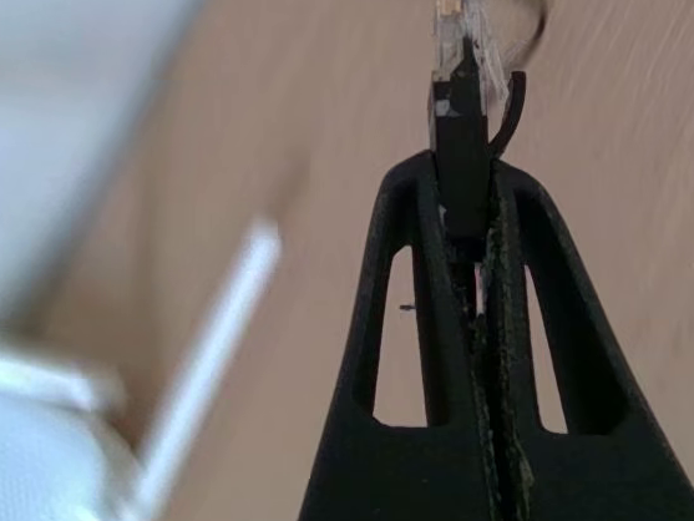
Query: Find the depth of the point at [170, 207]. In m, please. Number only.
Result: 0.446
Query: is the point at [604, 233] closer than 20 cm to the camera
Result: No.
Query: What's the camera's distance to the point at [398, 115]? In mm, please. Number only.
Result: 407
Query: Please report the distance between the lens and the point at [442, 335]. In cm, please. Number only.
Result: 9.8
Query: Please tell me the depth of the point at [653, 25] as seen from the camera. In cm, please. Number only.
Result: 36.7
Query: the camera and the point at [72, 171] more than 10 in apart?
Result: Yes.
